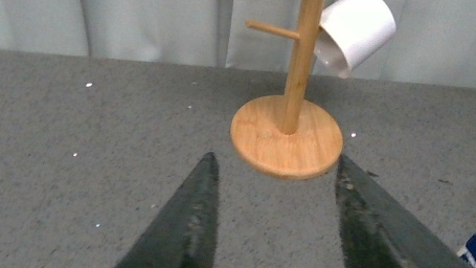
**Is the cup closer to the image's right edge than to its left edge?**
Yes.

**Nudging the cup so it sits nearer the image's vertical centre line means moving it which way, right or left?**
Left.

